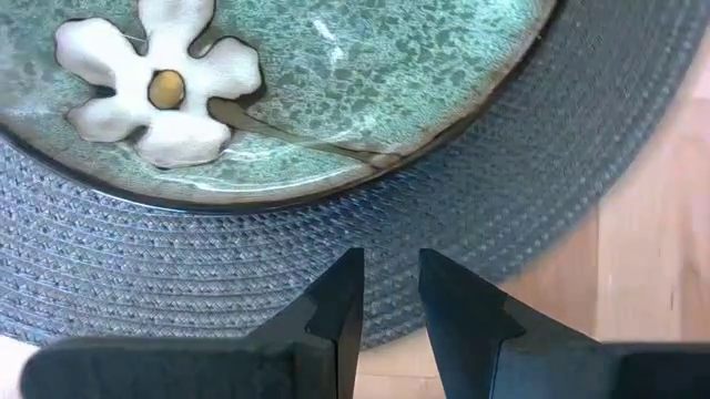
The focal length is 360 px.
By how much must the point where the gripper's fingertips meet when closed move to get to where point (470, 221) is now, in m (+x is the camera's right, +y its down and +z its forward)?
(0.030, -0.013, 0.018)

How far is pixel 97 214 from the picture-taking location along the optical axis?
0.125 metres

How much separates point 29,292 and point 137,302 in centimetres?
3.7

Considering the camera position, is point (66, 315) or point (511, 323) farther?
point (66, 315)

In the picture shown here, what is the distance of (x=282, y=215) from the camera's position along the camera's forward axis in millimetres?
127

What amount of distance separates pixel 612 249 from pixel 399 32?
4.30 inches

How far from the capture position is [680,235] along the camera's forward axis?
5.05 inches

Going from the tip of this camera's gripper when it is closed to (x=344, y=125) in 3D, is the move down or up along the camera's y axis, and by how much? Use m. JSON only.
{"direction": "up", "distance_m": 0.046}

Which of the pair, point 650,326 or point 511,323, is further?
point 650,326

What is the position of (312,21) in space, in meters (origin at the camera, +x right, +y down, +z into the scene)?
(-0.016, -0.064, 0.126)

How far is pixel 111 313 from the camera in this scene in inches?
4.84

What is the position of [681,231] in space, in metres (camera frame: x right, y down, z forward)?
(0.117, 0.010, 0.128)

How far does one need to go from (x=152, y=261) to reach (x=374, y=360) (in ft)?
0.279

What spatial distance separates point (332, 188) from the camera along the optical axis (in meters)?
0.127

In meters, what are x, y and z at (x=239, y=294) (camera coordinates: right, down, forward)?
(-0.042, 0.032, 0.125)

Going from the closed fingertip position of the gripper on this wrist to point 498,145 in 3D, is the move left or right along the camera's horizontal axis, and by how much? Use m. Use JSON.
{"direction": "right", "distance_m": 0.039}

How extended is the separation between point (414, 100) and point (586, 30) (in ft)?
0.216

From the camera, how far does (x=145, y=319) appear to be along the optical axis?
0.123 metres

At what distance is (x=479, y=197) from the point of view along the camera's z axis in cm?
12.7

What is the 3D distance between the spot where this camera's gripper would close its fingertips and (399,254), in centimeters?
1.7

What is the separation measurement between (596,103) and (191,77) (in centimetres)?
14.6

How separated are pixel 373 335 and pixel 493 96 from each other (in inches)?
3.67

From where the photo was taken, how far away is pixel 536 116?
0.414ft

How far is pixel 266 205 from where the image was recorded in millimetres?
127
